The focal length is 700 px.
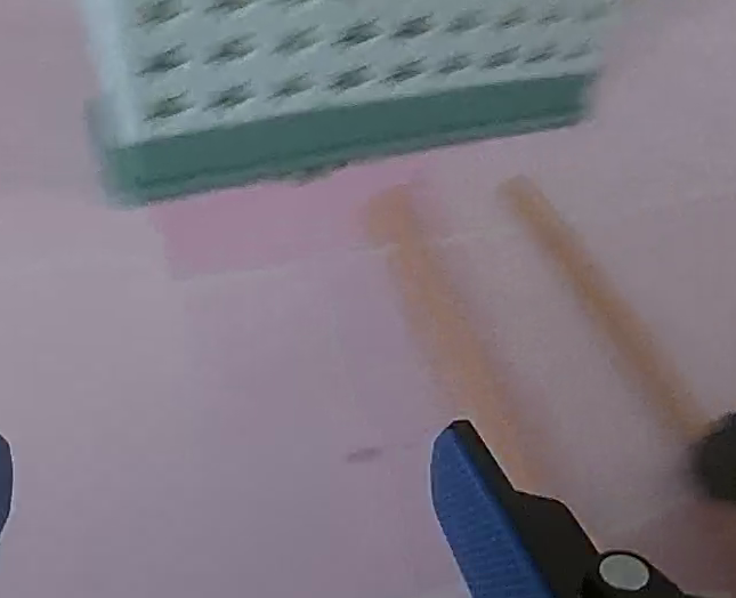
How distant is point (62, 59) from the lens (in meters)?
0.236

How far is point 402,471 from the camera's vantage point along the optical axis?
0.171 meters

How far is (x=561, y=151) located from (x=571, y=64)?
3.2 centimetres

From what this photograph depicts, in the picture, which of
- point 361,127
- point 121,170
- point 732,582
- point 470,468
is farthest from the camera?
point 361,127

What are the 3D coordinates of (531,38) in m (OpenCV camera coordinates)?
(0.058, -0.086, 0.223)

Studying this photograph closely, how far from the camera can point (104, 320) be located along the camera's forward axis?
7.03 inches

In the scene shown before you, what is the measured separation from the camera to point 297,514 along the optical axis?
0.160m

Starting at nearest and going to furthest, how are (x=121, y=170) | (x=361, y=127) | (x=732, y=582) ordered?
(x=732, y=582) → (x=121, y=170) → (x=361, y=127)

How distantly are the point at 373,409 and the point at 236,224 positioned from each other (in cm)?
6.9

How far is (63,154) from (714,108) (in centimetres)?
28.0

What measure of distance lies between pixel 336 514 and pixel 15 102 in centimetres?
17.8

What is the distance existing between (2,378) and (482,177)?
16.3cm

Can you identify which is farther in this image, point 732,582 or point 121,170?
point 121,170

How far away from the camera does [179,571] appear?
14.7 centimetres

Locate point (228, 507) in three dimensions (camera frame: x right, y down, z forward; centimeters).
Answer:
(-3.1, 4.9, 15.8)

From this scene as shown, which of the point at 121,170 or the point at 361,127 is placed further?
the point at 361,127

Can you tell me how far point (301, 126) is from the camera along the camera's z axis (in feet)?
0.700

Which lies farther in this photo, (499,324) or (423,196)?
(423,196)

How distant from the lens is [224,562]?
0.150 metres

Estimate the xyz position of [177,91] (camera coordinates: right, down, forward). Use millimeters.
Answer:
(-52, -58, 184)

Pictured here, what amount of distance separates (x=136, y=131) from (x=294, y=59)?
50 millimetres

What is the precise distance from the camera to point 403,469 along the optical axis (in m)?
0.172

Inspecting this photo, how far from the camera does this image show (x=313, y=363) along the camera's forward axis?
0.603 ft
